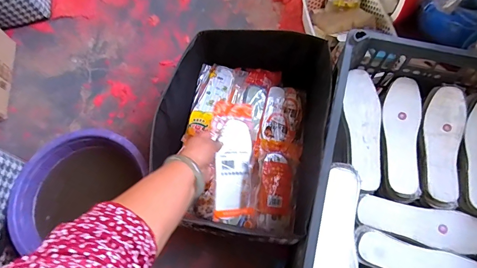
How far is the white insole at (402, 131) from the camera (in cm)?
62.2
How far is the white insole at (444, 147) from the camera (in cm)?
60.9
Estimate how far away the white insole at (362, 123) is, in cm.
63.2
